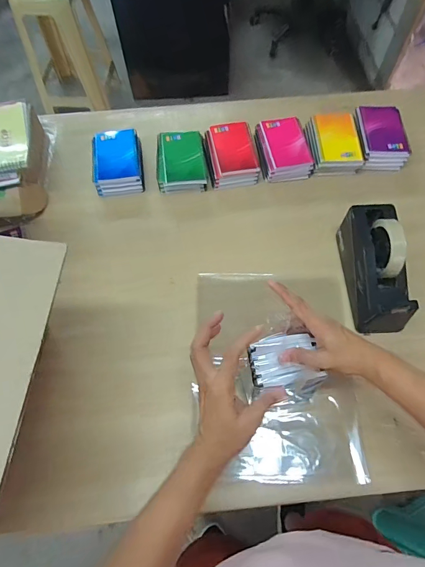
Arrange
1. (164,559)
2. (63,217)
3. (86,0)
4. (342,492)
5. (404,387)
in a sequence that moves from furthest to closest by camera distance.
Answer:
(86,0)
(63,217)
(342,492)
(404,387)
(164,559)

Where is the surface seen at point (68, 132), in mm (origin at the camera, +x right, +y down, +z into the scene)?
(-346, -363, 853)

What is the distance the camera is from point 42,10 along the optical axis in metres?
1.786

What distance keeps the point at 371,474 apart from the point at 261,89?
99.49 inches

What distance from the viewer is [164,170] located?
2.389 ft

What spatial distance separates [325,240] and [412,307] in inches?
11.92

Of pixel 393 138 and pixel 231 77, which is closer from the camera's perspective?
pixel 393 138

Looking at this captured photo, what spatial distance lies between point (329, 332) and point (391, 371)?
7.9 cm

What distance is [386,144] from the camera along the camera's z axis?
73.9 cm

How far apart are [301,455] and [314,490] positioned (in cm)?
4.8

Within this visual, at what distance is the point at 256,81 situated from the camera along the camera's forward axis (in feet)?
7.919

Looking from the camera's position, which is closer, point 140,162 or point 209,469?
point 209,469

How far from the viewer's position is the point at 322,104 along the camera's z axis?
2.675ft

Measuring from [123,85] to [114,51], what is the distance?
1.068 feet

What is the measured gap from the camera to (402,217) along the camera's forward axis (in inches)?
28.49

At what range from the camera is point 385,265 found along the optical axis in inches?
22.62

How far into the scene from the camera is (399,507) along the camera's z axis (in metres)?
1.242

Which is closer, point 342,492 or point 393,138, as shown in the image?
point 342,492

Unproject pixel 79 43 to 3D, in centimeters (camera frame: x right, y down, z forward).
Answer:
(-73.5, -133.0, 196.7)

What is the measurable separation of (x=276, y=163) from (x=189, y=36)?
6.334ft

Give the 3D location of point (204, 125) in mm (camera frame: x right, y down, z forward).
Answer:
(-18, -370, 831)

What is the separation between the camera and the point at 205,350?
1.284 ft

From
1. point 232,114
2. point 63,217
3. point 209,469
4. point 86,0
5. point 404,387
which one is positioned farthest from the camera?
point 86,0
